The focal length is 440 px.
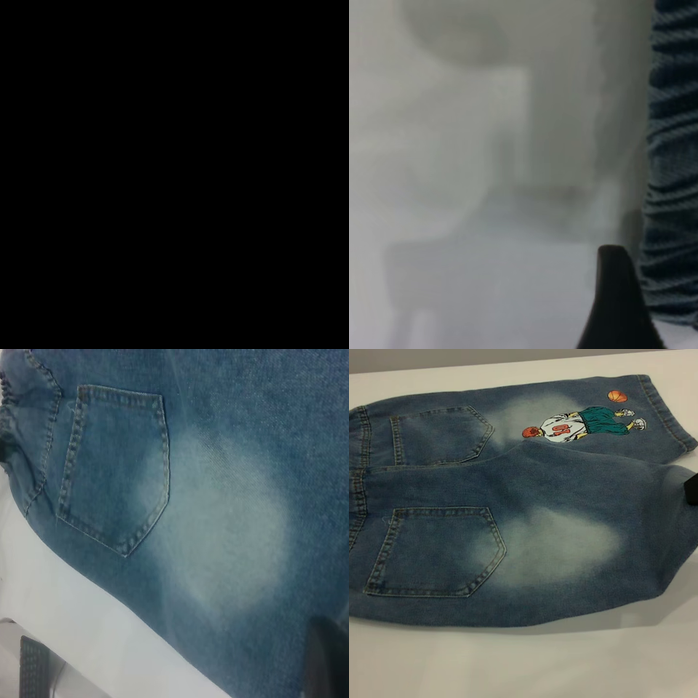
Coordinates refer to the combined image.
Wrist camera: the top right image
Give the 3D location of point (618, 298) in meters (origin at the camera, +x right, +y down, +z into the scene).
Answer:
(0.021, 0.027, 0.096)

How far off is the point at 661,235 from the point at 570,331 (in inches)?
1.79

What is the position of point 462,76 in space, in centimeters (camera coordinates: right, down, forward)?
(-1.7, -2.7, 12.4)

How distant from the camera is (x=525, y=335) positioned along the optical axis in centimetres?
14.6

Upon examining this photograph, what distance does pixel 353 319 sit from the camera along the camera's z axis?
0.144 m

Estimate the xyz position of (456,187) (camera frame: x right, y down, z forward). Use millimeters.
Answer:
(-20, 4, 132)

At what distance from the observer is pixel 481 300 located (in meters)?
0.142

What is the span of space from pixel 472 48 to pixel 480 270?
6.6cm

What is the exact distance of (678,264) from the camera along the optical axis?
12.8 centimetres

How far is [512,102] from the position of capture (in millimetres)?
125

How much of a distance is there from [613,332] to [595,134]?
0.061m

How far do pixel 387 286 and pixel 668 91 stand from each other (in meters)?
0.103

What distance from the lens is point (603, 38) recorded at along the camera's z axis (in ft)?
0.399

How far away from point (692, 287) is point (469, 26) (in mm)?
96

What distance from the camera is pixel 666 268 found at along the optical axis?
129 millimetres

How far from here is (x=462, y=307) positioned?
14.3 centimetres

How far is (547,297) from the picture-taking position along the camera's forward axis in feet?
0.468
